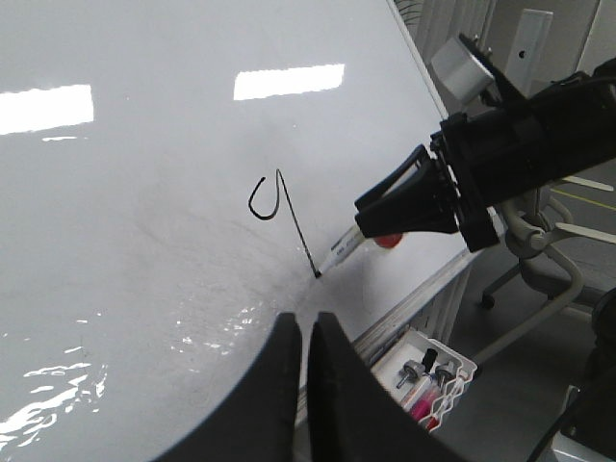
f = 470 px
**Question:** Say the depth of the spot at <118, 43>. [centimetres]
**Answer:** 34.6 cm.

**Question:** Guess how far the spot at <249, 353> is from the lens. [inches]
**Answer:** 13.4 in.

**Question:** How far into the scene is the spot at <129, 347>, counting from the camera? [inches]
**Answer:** 11.2 in.

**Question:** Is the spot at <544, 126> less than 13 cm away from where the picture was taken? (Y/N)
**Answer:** N.

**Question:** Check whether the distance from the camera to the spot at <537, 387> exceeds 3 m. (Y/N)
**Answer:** N.

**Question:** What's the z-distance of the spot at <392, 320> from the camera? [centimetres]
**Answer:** 46.4 cm.

